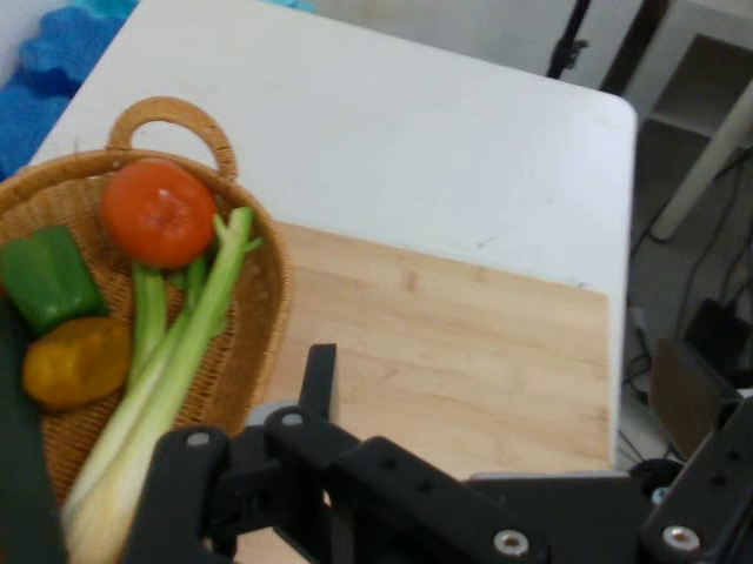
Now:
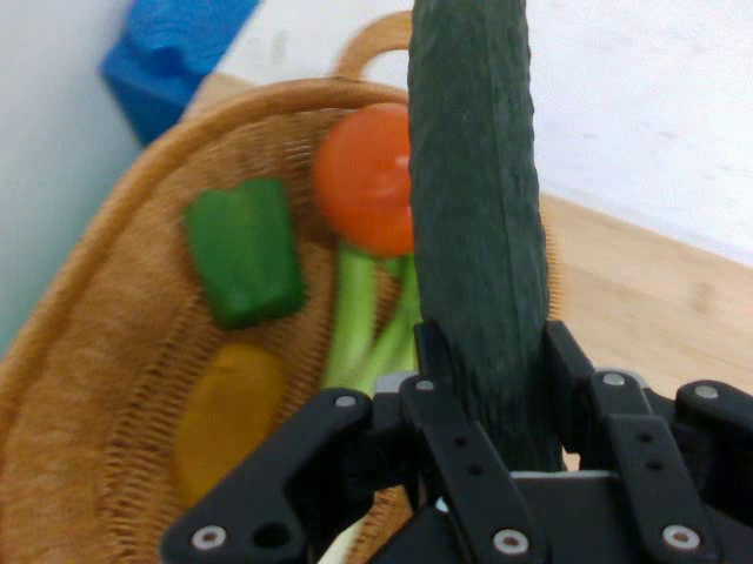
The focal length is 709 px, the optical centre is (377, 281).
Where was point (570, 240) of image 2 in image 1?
[314, 253]
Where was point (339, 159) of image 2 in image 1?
[118, 197]
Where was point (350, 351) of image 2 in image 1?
[145, 343]
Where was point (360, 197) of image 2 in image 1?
[137, 222]
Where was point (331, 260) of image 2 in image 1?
[130, 283]
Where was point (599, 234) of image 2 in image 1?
[335, 247]
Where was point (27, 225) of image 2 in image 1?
out of view
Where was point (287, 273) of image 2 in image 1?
[86, 285]
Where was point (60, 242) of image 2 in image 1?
out of view
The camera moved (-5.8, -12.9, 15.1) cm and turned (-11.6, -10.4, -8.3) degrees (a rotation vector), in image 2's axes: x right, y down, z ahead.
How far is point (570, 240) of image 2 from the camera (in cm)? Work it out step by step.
In image 1: (314, 253)
Lens distortion: small
Corrected for the turn = (314, 253) rotated by (11.6, 10.4, 8.3) degrees = (459, 106)
Disparity in y = 106 − 240 = -134 px
Pixels from centre = 106 − 281 = -175 px
Depth = (focal length × move down − pixels from centre × move ahead) / disparity = (709 × (-12.9) − (-175) × 15.1) / (-134) = (-9146.1 − (-2642.5)) / (-134) = -6503.6 / (-134) = 48.5 cm
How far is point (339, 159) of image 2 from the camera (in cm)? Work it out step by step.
In image 1: (118, 197)
Lens distortion: small
Corrected for the turn = (118, 197) rotated by (11.6, 10.4, 8.3) degrees = (272, 25)
Disparity in y = 25 − 159 = -134 px
Pixels from centre = 25 − 281 = -256 px
Depth = (focal length × move down − pixels from centre × move ahead) / disparity = (709 × (-12.9) − (-256) × 15.1) / (-134) = (-9146.1 − (-3865.6)) / (-134) = -5280.5 / (-134) = 39.4 cm
